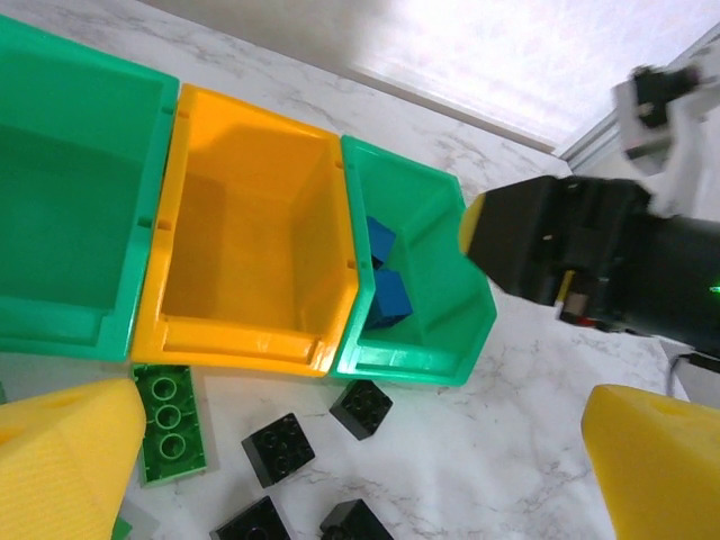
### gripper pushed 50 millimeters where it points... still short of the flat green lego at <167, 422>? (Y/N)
Y

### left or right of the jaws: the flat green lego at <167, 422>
Left

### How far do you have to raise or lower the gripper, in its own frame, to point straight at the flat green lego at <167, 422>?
122 millimeters down

